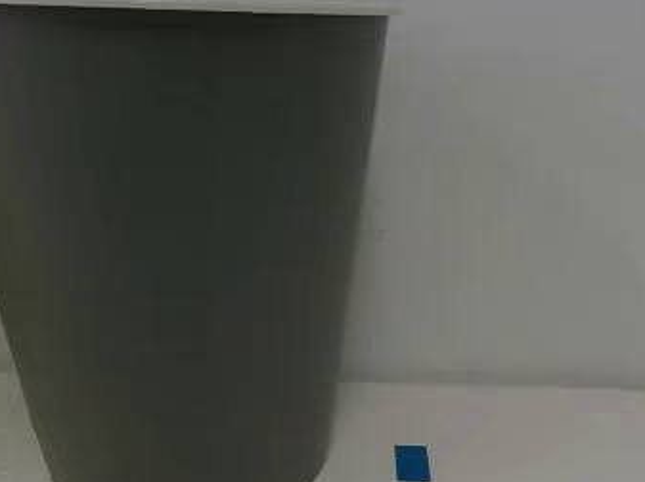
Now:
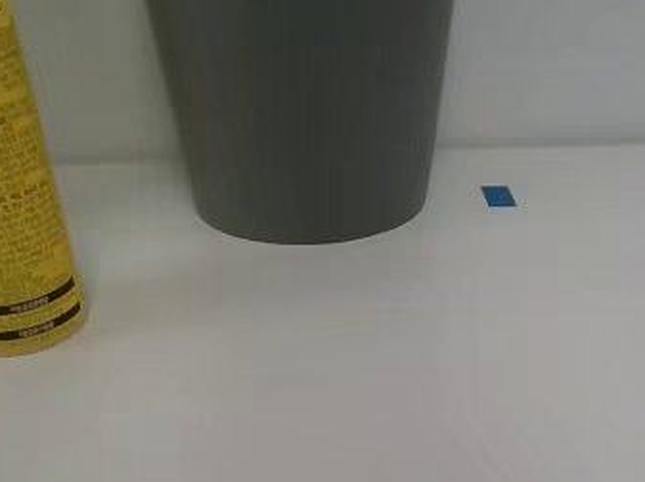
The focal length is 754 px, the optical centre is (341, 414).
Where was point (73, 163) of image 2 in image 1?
out of view
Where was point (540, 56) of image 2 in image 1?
[480, 292]
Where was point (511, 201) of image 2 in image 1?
[426, 470]
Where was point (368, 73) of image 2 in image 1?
[231, 350]
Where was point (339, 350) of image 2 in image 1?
out of view
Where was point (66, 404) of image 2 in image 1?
out of view
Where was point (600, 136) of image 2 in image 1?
[547, 377]
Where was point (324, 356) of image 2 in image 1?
out of view
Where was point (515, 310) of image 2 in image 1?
out of view
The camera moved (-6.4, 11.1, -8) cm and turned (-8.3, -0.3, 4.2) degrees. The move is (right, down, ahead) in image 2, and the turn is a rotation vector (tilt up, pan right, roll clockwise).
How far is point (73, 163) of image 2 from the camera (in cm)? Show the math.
Match in image 1: out of view, so can't triangulate
Depth by eye ≈ 59.8 cm
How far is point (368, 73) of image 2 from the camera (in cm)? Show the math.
Match in image 1: (231, 350)
Lens distortion: small
Corrected for the turn = (231, 350) rotated by (8.3, 0.3, -4.2) degrees = (224, 246)
Shift in y = 246 - 73 = 173 px
Pixels from centre = 246 - 414 = -168 px
Depth = (focal length * move down - pixels from centre * move ahead) / shift = (754 * 11.1 - (-168) * (-8)) / 173 = (8369.4 - 1344) / 173 = 7025.4 / 173 = 40.6 cm
